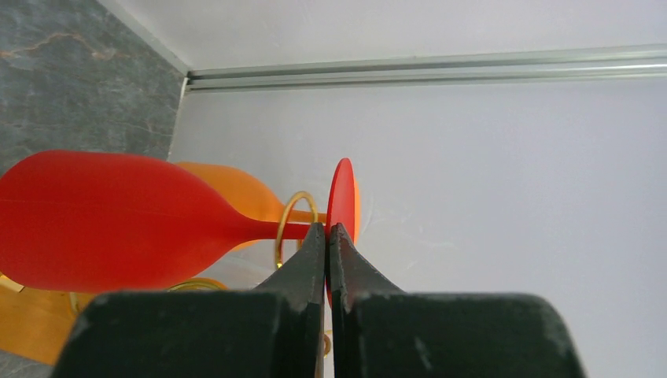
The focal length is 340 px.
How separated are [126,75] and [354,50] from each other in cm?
31.9

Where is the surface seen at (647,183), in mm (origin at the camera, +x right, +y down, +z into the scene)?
(377, -7, 402)

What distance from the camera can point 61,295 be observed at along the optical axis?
0.374m

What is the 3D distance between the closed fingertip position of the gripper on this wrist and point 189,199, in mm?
70

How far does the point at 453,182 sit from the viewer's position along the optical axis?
460 mm

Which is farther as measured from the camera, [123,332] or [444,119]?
[444,119]

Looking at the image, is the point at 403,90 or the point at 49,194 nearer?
the point at 49,194

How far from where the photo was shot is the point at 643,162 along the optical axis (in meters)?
0.410

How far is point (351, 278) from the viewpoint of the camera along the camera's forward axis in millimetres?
85

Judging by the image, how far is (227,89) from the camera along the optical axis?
59.4 centimetres

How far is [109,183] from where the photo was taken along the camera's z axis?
0.528 feet

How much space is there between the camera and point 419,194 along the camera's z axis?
46.8 cm

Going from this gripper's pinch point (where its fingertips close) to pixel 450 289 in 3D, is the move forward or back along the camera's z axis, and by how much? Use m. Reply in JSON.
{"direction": "forward", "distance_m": 0.275}

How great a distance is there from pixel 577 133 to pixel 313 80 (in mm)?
378

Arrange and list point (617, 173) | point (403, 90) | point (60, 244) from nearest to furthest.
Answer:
point (60, 244)
point (617, 173)
point (403, 90)

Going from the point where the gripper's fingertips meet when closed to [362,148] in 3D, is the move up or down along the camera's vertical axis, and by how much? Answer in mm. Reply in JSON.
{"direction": "up", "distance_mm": 79}

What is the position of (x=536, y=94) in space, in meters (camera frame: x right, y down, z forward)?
(0.281, -0.130, 0.462)

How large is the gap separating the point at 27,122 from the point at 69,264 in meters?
0.298

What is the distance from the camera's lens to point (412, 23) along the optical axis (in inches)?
16.98

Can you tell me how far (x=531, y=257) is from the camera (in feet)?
1.351

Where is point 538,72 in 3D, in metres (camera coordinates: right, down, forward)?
(0.280, -0.160, 0.457)

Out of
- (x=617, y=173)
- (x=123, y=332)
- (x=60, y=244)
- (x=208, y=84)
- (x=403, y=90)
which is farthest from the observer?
(x=208, y=84)

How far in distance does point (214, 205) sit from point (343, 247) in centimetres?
8.4

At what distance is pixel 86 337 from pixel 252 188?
10.12 inches

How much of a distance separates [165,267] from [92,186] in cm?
5.2

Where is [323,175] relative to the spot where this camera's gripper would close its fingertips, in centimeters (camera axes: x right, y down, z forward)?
(-1.1, -3.9, 36.3)
